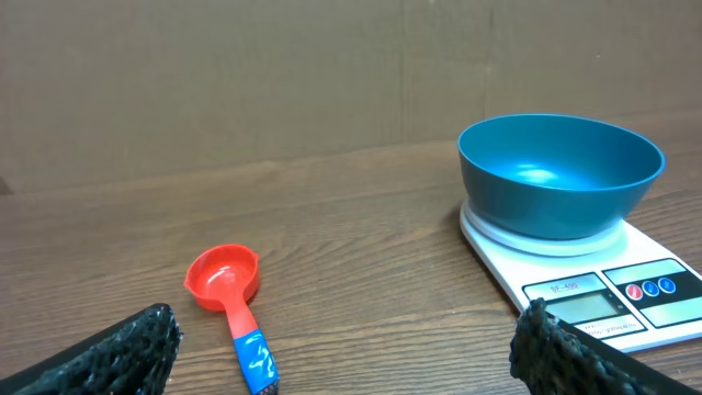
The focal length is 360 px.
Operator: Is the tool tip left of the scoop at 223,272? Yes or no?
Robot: No
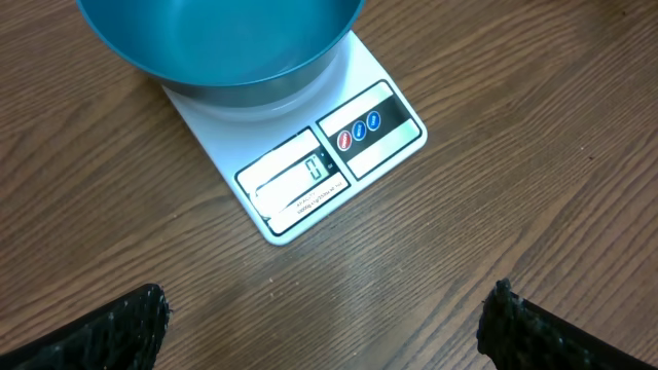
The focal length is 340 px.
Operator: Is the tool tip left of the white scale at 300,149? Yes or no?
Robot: No
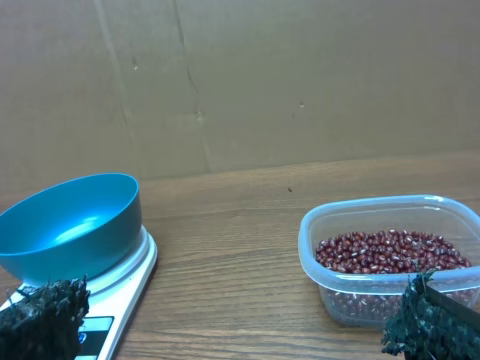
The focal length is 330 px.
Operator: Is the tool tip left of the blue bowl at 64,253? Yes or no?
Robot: No
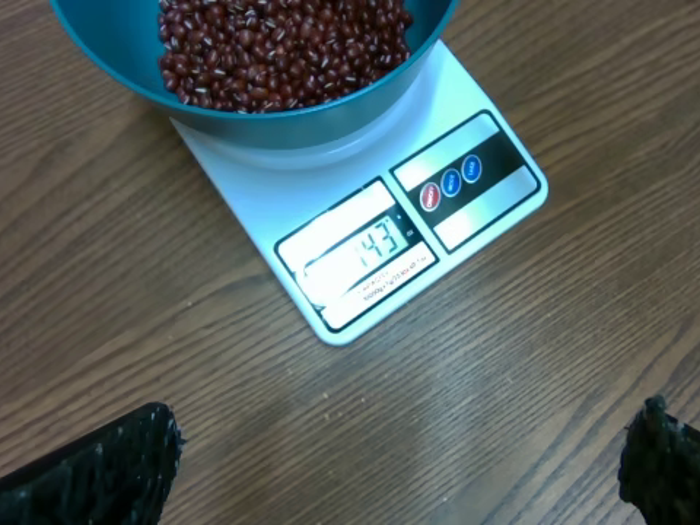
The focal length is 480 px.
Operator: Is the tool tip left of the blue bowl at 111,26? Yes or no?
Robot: No
